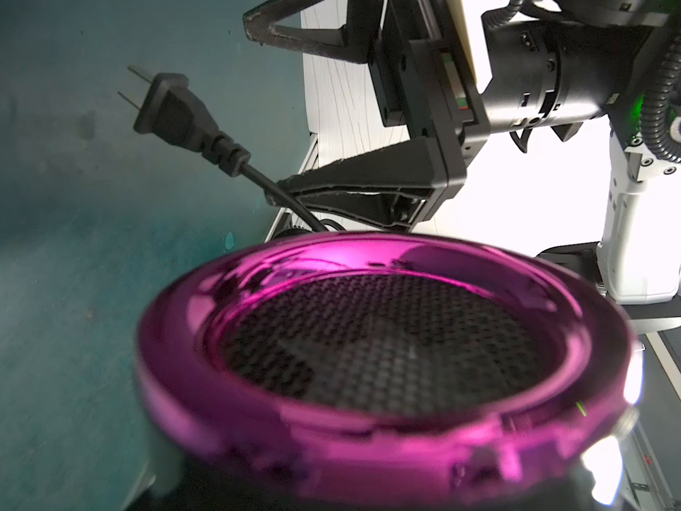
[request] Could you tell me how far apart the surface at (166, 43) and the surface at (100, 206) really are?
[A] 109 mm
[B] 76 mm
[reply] A
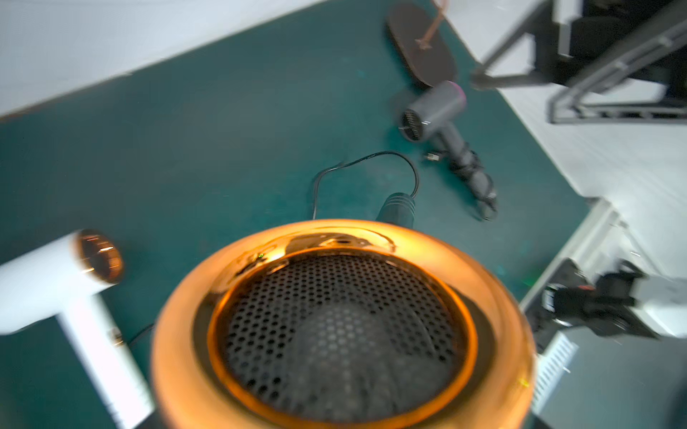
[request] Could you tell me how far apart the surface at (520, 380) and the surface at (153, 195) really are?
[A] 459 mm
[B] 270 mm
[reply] A
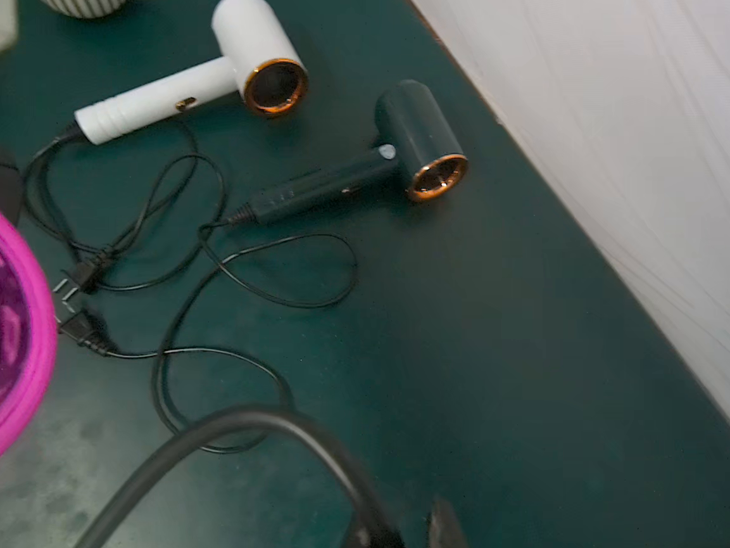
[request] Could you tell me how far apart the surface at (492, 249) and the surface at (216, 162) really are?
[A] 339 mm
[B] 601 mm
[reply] A
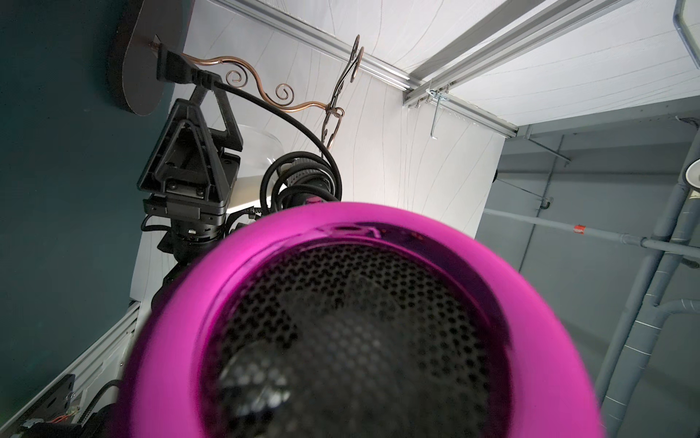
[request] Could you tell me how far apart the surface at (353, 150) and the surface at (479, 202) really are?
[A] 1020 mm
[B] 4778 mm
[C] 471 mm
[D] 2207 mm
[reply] C
